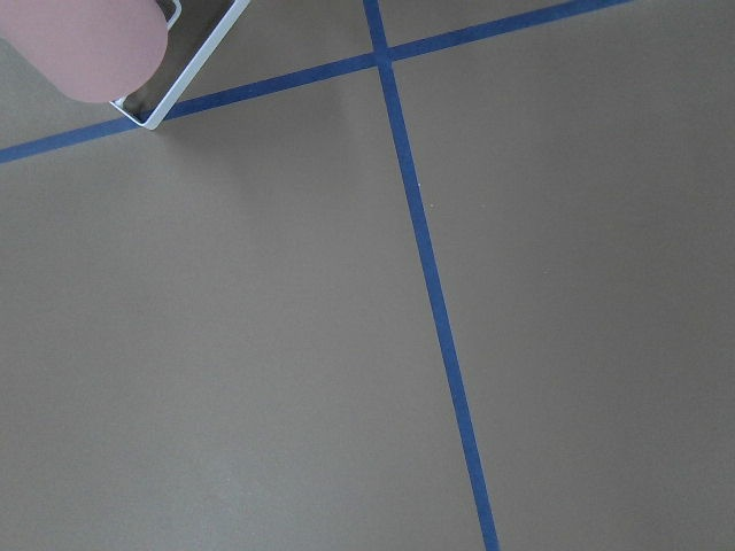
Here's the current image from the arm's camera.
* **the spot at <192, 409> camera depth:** 39.0 centimetres.
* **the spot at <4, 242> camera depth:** 39.1 centimetres.
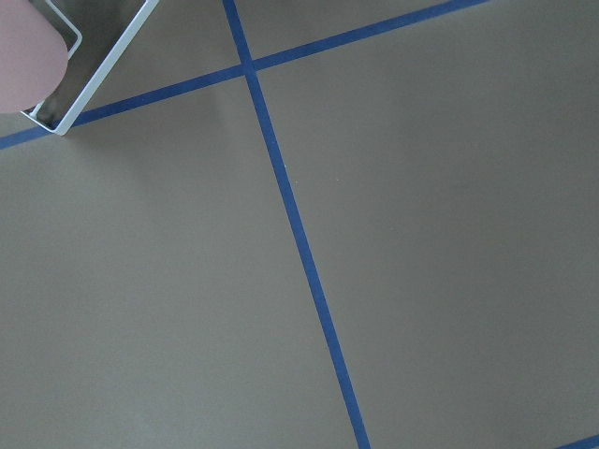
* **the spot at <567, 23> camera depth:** 37.6 centimetres.
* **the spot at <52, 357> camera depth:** 37.1 centimetres.
